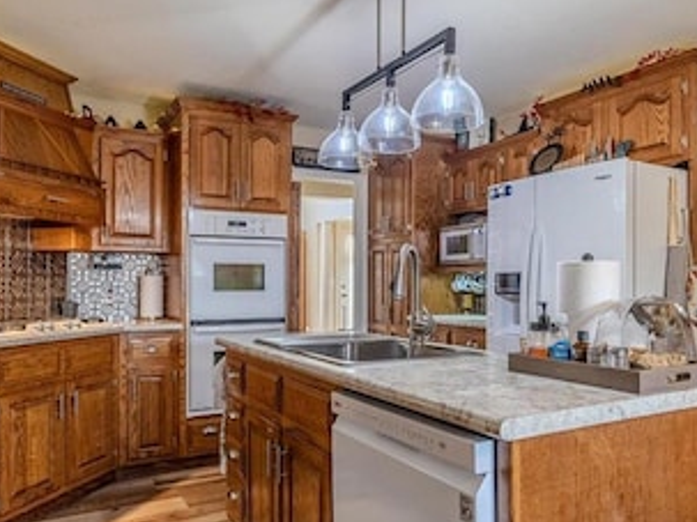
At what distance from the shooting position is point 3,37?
320cm

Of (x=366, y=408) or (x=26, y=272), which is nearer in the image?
(x=366, y=408)

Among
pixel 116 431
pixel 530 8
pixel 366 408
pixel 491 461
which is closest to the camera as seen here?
pixel 491 461

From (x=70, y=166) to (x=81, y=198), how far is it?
0.19m

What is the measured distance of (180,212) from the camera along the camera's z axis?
3.87m

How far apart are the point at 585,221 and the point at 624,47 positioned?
1098 millimetres

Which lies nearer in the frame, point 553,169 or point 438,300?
point 553,169

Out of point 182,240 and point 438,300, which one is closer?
point 182,240

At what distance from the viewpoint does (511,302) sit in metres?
3.69

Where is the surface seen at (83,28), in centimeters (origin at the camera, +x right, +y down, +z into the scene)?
(-136, -118, 307)

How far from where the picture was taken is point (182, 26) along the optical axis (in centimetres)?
305

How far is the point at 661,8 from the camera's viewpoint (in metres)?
2.93

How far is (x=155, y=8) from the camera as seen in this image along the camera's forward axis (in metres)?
2.85

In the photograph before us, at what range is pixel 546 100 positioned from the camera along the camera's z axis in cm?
416

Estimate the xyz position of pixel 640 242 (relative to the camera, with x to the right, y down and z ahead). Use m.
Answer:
(1.44, -0.08, 2.98)

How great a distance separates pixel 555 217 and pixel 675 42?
1160mm

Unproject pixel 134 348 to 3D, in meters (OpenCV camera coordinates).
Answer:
(-1.31, 0.54, 3.59)

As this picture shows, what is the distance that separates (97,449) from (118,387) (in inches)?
15.2

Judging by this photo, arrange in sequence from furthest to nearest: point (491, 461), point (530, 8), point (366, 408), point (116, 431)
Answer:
point (116, 431), point (530, 8), point (366, 408), point (491, 461)

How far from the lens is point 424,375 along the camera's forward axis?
62.7 inches

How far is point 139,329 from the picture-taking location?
141 inches

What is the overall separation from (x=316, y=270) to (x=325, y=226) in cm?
57

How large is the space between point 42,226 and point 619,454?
361cm
